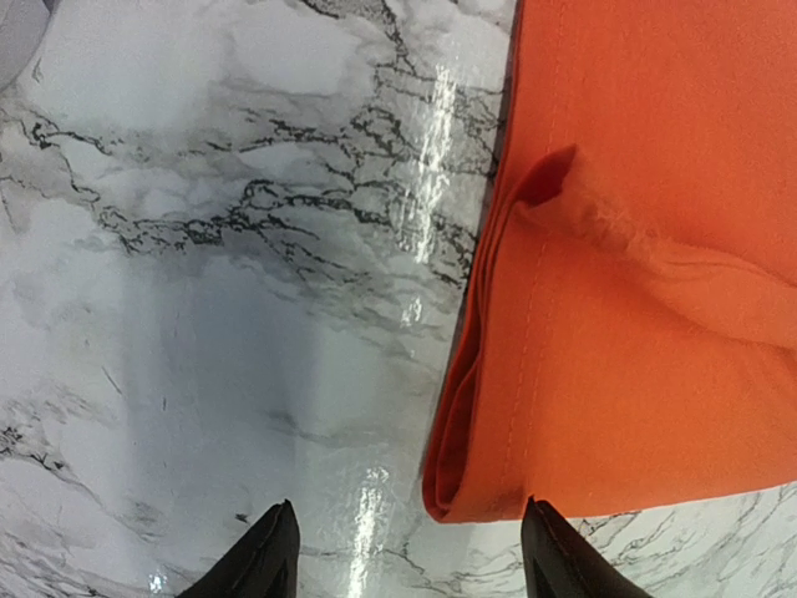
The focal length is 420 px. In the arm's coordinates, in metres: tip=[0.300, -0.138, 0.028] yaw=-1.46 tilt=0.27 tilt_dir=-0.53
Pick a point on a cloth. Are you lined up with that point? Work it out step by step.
Cloth: at (620, 379)
Spot straight below the gripper: (398, 476)
Gap right in the image ≈ 0.067 m
Gap up in the image ≈ 0.026 m
Image right, in the arm's axes = (cos(yaw), sin(yaw)) = (cos(-1.46), sin(-1.46)) = (0.111, -0.994)
Image up, in the arm's axes = (-sin(yaw), cos(yaw)) = (0.994, 0.111)
Move = gap right × image right + gap up × image up = 0.067 × (0.111, -0.994) + 0.026 × (0.994, 0.111) = (0.033, -0.064) m
Goal = tip + move = (0.300, -0.138) + (0.033, -0.064) = (0.333, -0.202) m
Length of the move = √(0.033² + (-0.064)²) = 0.072 m
Lined up (within 0.02 m)? 0.072 ≥ 0.02, so no
